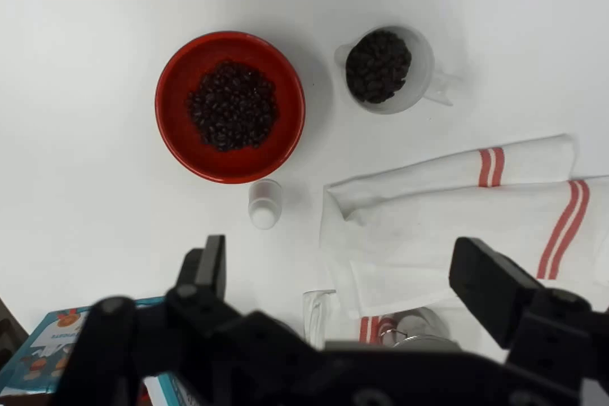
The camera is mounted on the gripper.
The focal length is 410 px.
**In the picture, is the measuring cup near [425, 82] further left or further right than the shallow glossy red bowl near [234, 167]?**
right

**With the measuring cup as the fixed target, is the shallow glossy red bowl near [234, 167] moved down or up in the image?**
up

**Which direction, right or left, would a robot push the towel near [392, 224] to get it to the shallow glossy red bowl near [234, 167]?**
left

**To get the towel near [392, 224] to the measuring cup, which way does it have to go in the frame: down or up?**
up

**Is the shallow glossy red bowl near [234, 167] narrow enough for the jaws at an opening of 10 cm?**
No

